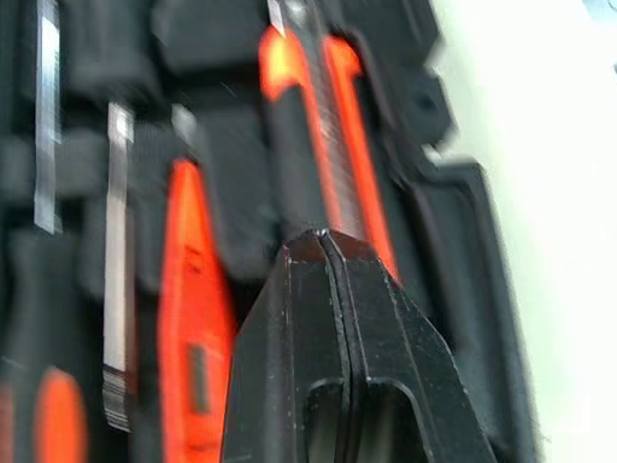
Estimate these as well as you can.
(1) Work out how far the orange-black utility knife at x=321, y=132 is from the camera's viewpoint. Report lengths in inches. Digits only.
Solution: 5.1
(2) So how much further back is the point at x=399, y=46 than the slim small orange screwdriver at x=191, y=328, then in inches? Digits only.
Solution: 0.9
(3) From where this photo was taken, how far away is the point at x=187, y=179 in inches? Digits only.
Solution: 5.1
(4) Which one is less deep in the scene, the point at x=475, y=107 or the point at x=421, y=77?
Solution: point at x=421, y=77
(5) I need to know: is the point at x=45, y=294 over 10 inches from the camera?
Solution: No.
(6) Tell me how far into the scene the point at x=488, y=353 sits, measured from the camera. Report lengths in inches. Digits only.
Solution: 4.4
